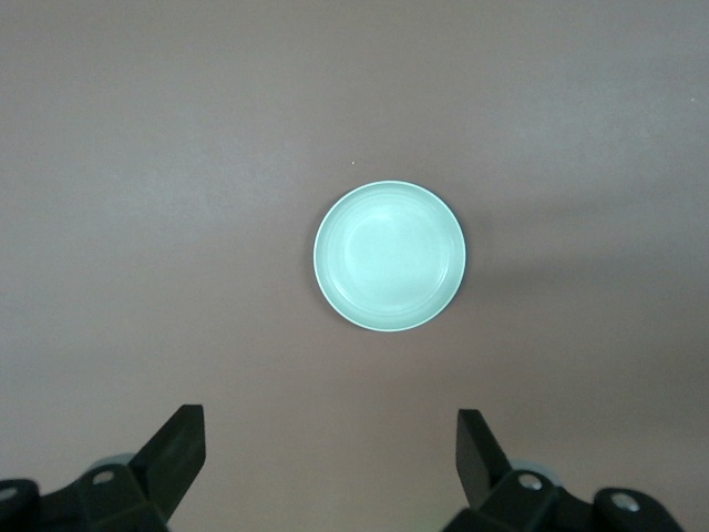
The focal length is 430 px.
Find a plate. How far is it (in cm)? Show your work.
Pixel: (390, 243)
Edges: (314, 256), (465, 256)
Apparent span = 465 - 314 = 151 px
Real span ~ 18.3 cm
Depth = focal length * real span / apparent span = 430 * 18.3 / 151 = 52.1 cm
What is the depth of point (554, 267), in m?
0.53
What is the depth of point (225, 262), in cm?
54.2
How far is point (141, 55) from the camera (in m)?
0.51
